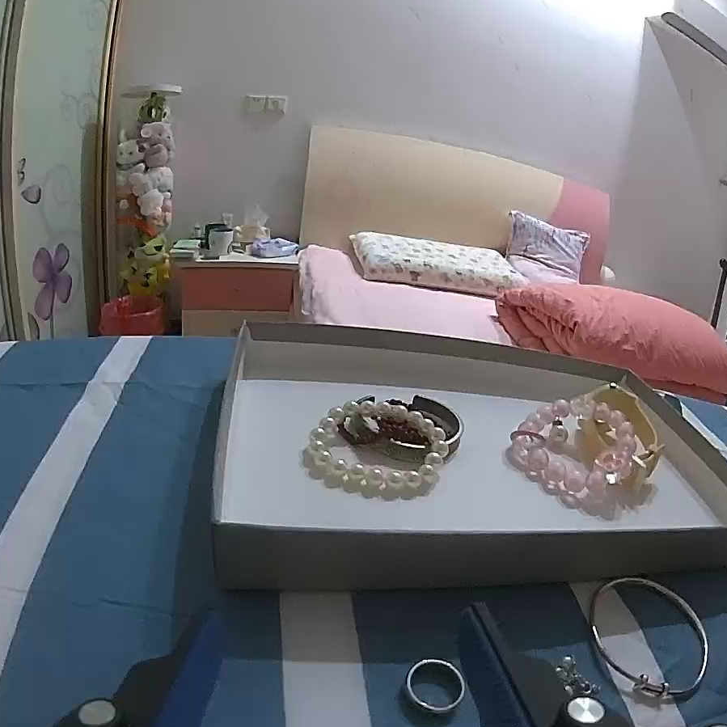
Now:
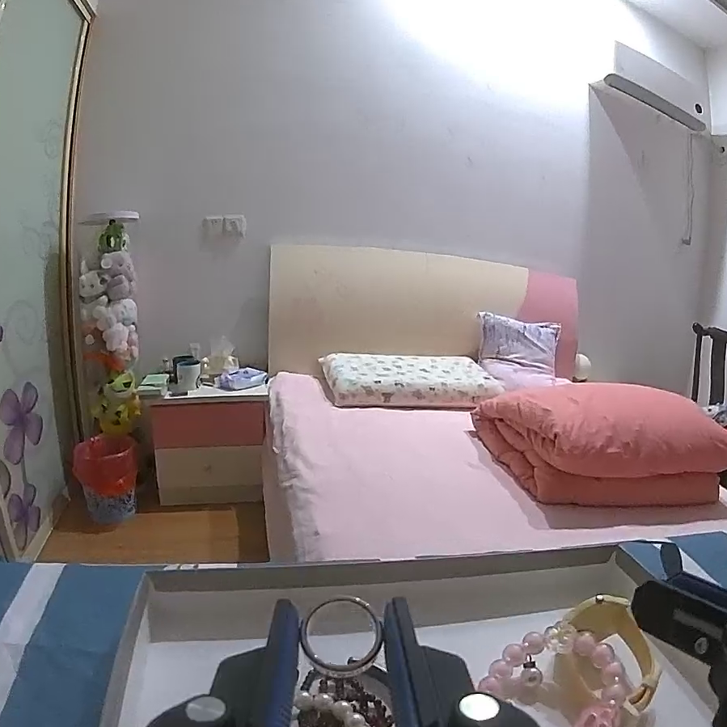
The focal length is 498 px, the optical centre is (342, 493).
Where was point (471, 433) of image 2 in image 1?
[494, 318]
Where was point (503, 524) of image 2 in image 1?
hidden
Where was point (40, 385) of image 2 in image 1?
[72, 247]
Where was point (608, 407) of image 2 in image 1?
[628, 310]
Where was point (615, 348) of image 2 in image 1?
[641, 269]
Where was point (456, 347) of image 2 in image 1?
[485, 240]
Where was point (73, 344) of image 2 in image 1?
[104, 212]
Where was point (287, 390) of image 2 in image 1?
[317, 261]
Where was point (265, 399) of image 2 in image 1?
[295, 268]
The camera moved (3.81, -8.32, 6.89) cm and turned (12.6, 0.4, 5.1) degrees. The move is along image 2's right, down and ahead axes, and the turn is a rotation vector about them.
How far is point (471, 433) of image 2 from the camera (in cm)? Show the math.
Same point in image 1: (494, 318)
Lens distortion: too large to triangulate
Estimated depth ≈ 158.2 cm
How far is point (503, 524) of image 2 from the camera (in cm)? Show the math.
Same point in image 1: hidden, so can't triangulate
Estimated depth ≈ 106.5 cm
